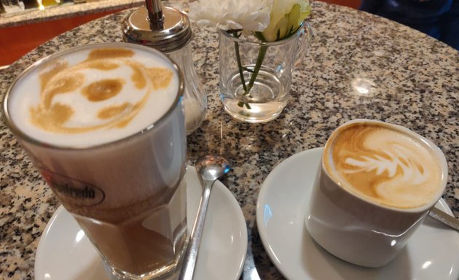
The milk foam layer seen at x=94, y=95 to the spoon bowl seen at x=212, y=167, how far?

12.9 centimeters

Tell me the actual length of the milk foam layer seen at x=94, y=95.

8.3 centimeters

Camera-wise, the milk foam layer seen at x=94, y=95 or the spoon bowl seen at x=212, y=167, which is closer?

The milk foam layer

